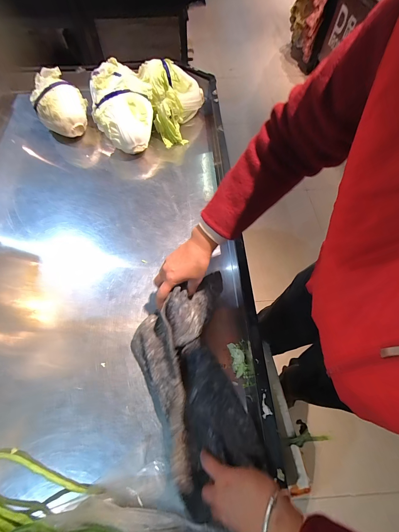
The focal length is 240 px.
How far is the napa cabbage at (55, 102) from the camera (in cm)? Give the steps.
Edge pixels: (34, 77), (85, 131)
Actual size ~ 23.4 cm
Size in pixels = sqrt((85 - 34)**2 + (131 - 77)**2) = 74 px
Depth = focal length * actual size / size in pixels = 240 * 23.4 / 74 = 75.9 cm
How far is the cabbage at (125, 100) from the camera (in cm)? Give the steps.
Edge pixels: (116, 59), (122, 151)
Actual size ~ 28.6 cm
Size in pixels = sqrt((122 - 116)**2 + (151 - 59)**2) = 92 px
Depth = focal length * actual size / size in pixels = 240 * 28.6 / 92 = 74.6 cm
